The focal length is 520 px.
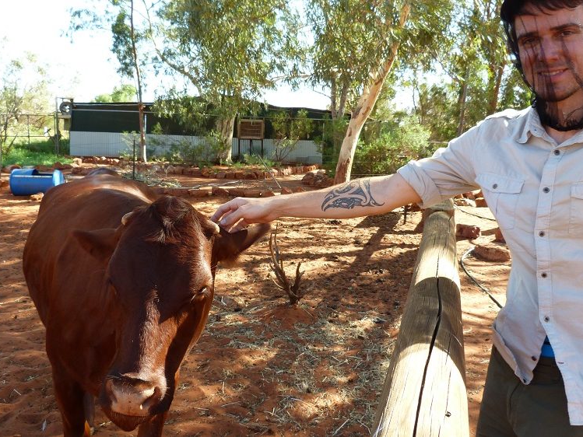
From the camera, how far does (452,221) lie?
20.0ft

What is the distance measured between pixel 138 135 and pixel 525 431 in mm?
25322

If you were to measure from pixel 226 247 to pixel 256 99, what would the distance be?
12776mm

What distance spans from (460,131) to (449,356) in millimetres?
14258

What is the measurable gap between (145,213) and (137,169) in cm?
1605

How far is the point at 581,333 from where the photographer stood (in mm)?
1716

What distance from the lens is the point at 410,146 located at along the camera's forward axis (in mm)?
14557

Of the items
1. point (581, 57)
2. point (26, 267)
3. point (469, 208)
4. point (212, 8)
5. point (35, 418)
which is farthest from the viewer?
point (469, 208)

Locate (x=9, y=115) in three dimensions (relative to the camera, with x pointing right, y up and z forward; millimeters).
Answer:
(-12219, 4472, 22432)

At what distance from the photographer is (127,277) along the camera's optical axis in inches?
90.6

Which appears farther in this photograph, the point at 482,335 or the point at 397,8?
the point at 397,8

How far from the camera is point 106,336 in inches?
110

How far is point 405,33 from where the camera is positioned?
29.3ft

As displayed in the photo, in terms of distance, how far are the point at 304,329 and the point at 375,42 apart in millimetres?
6123

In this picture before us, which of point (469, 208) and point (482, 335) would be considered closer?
point (482, 335)

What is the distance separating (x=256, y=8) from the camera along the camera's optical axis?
1097 centimetres

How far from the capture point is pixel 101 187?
4.63m

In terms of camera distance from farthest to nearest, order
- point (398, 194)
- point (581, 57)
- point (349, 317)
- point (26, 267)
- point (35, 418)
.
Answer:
point (349, 317) → point (26, 267) → point (35, 418) → point (398, 194) → point (581, 57)

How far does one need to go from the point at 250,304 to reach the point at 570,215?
476 centimetres

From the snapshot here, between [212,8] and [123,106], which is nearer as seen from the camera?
[212,8]

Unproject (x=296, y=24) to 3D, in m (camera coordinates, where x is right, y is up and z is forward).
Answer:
(0.13, 5.22, 13.92)

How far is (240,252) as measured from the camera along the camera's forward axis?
2.92 meters

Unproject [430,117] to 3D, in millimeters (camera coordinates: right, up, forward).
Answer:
(10108, 7313, 37625)
